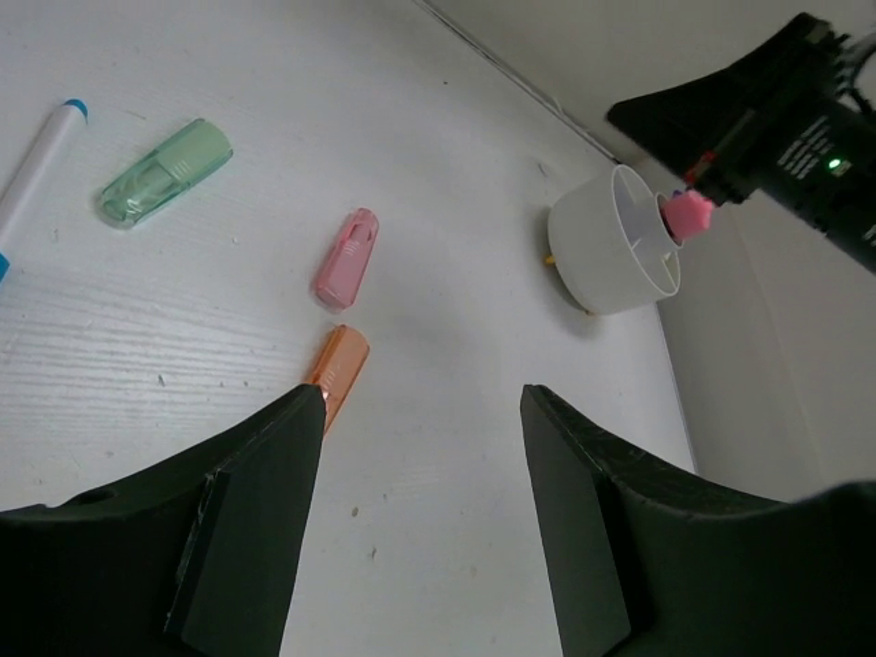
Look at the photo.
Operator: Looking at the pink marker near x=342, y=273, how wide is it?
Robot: The width of the pink marker near x=342, y=273 is 2.6 cm.
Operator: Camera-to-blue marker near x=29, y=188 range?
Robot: From the viewpoint of this photo, the blue marker near x=29, y=188 is 23.5 cm away.
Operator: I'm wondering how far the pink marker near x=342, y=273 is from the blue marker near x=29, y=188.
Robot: distance from the blue marker near x=29, y=188 to the pink marker near x=342, y=273 is roughly 16.5 cm
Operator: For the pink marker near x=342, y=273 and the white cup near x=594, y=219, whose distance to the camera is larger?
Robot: Between the pink marker near x=342, y=273 and the white cup near x=594, y=219, the one lying at greater depth is the white cup.
